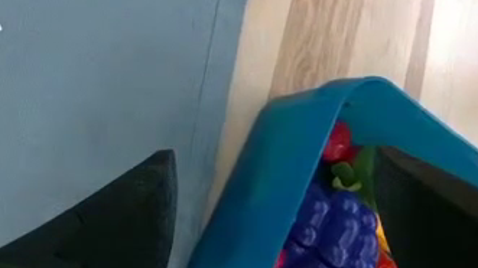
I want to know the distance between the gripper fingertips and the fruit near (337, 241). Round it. The fruit near (337, 241) is 4 in away.
